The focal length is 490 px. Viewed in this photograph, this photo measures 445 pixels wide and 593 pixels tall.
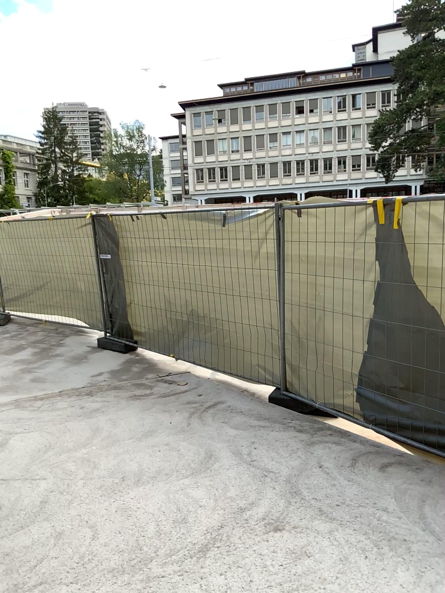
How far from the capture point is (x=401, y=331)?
3.72 meters

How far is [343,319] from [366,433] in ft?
3.22

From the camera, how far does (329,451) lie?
3.54 metres

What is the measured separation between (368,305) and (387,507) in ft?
5.81

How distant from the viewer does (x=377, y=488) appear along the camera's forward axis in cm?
297

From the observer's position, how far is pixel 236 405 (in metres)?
4.70

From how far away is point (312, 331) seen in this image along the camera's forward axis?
15.1 ft

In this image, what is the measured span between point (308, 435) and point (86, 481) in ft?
5.55

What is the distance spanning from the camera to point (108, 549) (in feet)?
8.22

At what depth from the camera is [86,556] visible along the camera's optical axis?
8.06 ft

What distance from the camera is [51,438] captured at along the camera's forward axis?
4094mm

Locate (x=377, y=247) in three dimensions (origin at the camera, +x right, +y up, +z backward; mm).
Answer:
(1173, 356, -3752)

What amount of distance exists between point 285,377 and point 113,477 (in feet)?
7.02

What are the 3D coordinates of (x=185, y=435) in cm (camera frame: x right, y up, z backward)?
(-31, -113, -398)

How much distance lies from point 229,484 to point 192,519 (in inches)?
17.1

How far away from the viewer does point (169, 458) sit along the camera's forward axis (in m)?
3.55

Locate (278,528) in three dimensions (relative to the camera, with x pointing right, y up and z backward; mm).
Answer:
(290, -1240, -2623)
